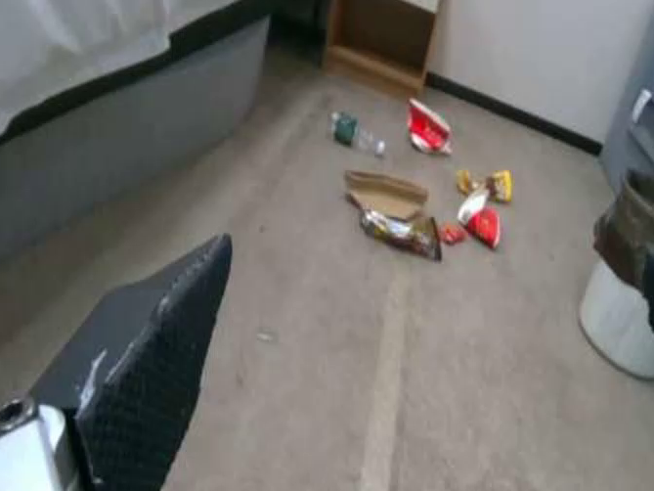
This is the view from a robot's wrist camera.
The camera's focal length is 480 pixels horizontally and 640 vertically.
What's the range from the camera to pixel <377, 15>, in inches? approx. 78.3 inches
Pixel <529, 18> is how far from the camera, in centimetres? approx. 189.5 centimetres
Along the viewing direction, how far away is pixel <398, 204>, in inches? approx. 45.8 inches
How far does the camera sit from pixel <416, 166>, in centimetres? approx. 142.2 centimetres
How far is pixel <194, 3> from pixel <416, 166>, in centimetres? approx. 77.9 centimetres
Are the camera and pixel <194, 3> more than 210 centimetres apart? nope
